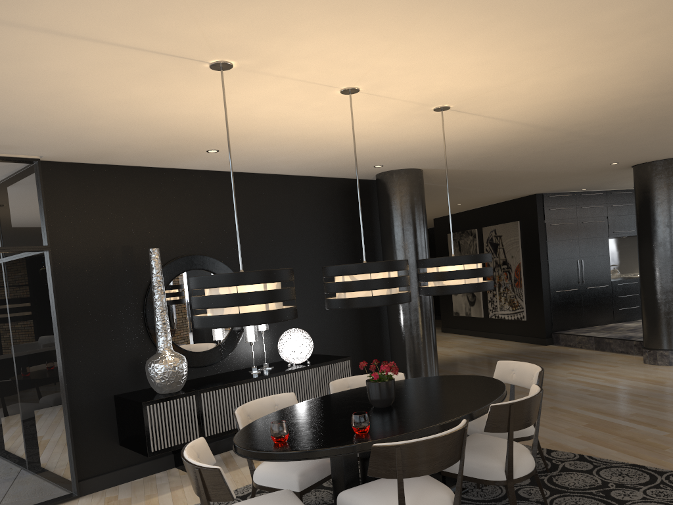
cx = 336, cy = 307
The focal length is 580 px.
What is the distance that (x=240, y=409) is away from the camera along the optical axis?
3.82 meters

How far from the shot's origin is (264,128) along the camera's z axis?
4.26 meters

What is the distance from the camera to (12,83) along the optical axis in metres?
2.95

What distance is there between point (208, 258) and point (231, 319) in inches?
115

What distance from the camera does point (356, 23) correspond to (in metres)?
2.60

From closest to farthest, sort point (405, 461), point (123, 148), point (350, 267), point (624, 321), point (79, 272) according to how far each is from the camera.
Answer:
point (405, 461) < point (350, 267) < point (123, 148) < point (79, 272) < point (624, 321)

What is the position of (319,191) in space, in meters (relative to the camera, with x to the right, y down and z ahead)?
(-0.20, -1.31, 6.52)

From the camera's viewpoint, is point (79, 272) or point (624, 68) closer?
point (624, 68)

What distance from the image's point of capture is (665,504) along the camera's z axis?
362 centimetres

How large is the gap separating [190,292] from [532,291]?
7262mm

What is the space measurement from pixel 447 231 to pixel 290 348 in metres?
8.53

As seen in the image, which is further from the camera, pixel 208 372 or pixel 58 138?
pixel 208 372

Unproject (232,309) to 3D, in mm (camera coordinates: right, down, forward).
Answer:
(-509, 6, 2834)

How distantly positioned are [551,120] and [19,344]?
4.63 m

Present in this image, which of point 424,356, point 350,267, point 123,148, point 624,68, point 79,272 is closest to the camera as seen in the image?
point 350,267

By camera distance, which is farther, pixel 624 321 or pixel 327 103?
pixel 624 321

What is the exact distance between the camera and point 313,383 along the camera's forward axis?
18.5 feet

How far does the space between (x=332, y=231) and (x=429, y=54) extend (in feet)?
11.9

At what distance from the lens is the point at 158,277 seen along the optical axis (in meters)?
4.81

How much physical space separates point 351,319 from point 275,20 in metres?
4.56

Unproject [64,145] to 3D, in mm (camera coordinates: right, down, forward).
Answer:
(-1989, -1186, 4236)

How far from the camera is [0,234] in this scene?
441 centimetres

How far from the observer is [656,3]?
268 cm
